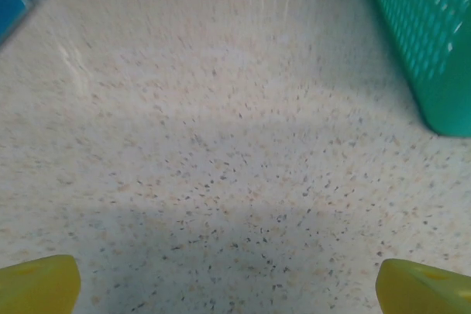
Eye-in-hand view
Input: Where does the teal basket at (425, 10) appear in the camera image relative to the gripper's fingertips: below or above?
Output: Above
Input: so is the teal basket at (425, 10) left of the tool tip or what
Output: No
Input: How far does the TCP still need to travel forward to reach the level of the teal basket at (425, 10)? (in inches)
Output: 6.2 in
